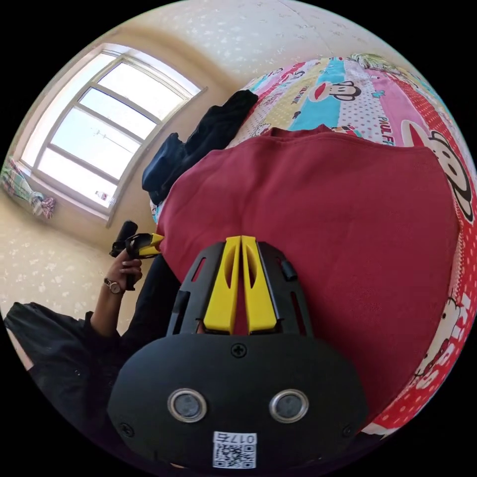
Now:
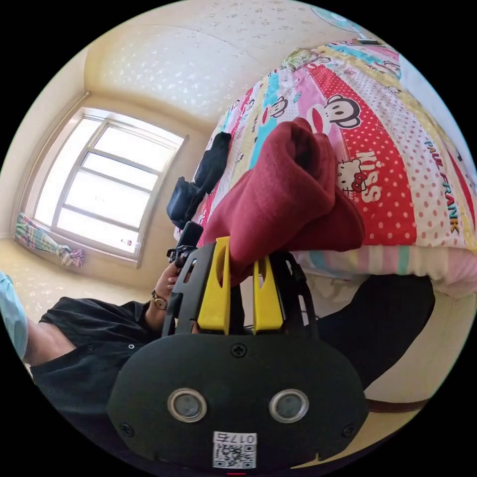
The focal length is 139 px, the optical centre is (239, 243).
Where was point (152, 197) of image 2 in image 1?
[141, 148]
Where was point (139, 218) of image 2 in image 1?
[122, 170]
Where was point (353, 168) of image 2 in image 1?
out of view
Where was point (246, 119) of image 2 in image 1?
[287, 86]
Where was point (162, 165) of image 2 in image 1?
[165, 113]
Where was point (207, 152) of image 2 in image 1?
[215, 109]
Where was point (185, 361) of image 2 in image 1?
on the gripper
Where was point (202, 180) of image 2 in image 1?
[196, 145]
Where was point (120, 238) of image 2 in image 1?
[95, 190]
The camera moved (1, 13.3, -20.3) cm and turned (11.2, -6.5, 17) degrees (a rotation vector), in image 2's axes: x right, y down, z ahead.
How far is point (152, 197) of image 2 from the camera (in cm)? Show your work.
Same point in image 1: (141, 148)
Lens distortion: too large to triangulate
Estimated depth ≈ 145.7 cm
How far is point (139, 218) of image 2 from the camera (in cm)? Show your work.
Same point in image 1: (122, 170)
Lens distortion: too large to triangulate
Estimated depth ≈ 142.4 cm
